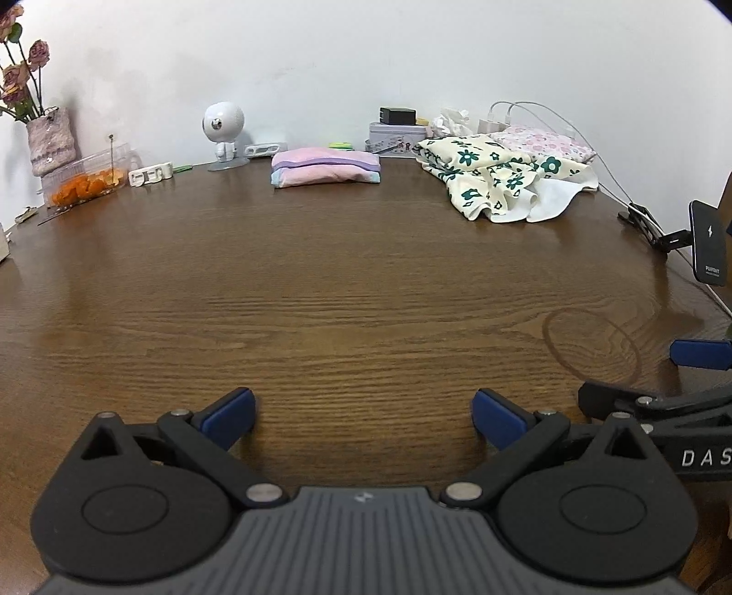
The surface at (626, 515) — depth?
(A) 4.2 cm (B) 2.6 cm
A
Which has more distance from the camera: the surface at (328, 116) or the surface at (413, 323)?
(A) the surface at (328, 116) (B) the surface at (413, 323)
A
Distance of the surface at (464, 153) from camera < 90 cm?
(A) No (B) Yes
B
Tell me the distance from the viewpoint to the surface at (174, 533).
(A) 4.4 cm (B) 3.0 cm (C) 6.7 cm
A
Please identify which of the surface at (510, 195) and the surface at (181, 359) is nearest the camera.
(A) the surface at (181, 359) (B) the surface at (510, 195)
A
